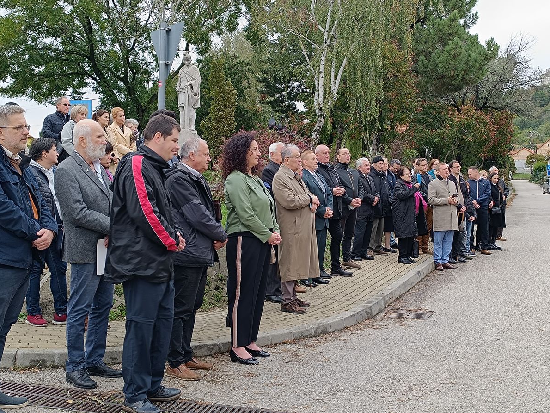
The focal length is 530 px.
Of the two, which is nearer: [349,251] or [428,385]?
[428,385]

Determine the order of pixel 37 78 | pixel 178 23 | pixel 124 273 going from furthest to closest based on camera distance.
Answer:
1. pixel 37 78
2. pixel 178 23
3. pixel 124 273

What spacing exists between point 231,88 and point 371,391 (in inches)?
1108

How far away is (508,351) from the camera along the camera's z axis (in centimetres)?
576

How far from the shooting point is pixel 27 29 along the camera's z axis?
28047 millimetres

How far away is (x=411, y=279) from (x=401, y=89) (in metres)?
19.3

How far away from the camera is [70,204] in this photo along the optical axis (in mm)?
4691

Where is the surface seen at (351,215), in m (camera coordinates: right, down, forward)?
(1.56, 0.17, 10.67)

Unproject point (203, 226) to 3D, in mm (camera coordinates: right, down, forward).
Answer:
(-668, 183, 4910)

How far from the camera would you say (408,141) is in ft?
95.5

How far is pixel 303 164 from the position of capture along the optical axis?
28.7 ft

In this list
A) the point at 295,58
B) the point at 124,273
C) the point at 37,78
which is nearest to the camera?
the point at 124,273

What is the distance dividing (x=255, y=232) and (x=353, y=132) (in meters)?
24.0

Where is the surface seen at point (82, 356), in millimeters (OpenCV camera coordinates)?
(-1731, 1346, 4738)

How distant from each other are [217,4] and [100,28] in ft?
22.1

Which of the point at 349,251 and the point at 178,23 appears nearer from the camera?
the point at 178,23

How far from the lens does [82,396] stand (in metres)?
4.46

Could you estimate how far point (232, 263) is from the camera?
18.3 ft

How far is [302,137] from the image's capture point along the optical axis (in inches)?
801

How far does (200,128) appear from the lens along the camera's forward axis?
32563 millimetres

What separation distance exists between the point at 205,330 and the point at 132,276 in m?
2.40

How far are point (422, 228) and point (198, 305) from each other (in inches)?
322

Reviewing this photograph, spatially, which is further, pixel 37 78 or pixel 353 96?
pixel 37 78
